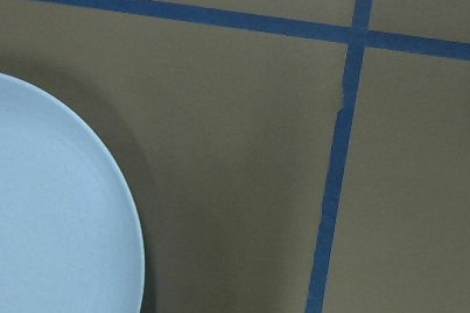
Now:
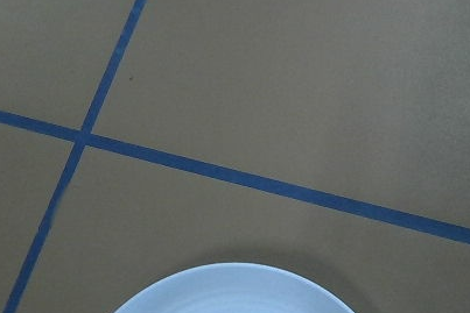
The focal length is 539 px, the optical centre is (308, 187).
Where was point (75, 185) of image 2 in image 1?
out of view
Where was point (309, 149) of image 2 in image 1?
out of view
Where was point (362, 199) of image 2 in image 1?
out of view
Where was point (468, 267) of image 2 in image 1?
[196, 47]
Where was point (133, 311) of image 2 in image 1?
out of view
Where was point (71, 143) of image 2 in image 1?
out of view
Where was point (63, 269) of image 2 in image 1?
out of view
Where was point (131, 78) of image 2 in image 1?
out of view
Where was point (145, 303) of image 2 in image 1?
out of view
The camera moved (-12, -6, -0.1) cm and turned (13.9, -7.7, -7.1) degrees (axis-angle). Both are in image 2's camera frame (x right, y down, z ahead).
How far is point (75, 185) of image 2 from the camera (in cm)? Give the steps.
Same point in image 1: out of view, so can't triangulate
Depth by eye ≈ 41.5 cm
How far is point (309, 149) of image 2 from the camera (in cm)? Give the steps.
Same point in image 1: out of view, so can't triangulate
Depth by eye ≈ 38.8 cm
